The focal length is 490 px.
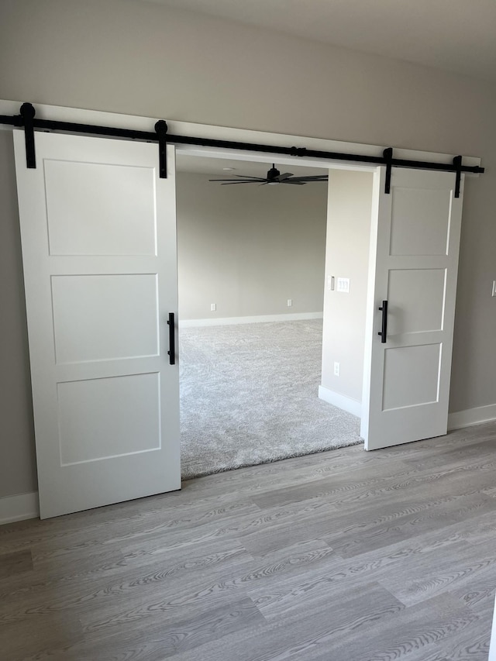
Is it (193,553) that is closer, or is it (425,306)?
(193,553)

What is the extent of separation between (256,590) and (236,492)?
34.9 inches

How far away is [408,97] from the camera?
3445mm

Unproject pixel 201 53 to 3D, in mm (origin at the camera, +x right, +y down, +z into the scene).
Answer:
(-267, -1575, 2762)

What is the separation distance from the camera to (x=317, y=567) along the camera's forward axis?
2314mm

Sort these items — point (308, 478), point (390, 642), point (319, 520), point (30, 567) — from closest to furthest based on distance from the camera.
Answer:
point (390, 642) < point (30, 567) < point (319, 520) < point (308, 478)

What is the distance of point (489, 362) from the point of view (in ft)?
13.7

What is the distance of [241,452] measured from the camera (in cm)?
357

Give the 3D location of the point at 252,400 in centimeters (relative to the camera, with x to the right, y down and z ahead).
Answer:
(4, 69, 478)

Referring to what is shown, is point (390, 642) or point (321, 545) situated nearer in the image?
point (390, 642)

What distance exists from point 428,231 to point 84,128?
244cm

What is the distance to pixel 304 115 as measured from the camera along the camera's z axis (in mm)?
3111

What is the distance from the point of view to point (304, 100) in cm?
310

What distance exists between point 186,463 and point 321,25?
2.91 metres

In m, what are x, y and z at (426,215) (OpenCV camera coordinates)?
(1.31, -0.84, 3.55)

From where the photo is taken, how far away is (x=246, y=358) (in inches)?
256

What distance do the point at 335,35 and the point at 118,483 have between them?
3018 millimetres

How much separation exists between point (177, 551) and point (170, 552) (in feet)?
0.10

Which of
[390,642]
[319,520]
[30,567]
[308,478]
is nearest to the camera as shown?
[390,642]

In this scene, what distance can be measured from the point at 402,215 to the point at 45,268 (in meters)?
2.40

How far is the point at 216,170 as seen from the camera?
26.0ft

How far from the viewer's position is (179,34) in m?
2.69

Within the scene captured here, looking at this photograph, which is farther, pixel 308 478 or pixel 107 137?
pixel 308 478
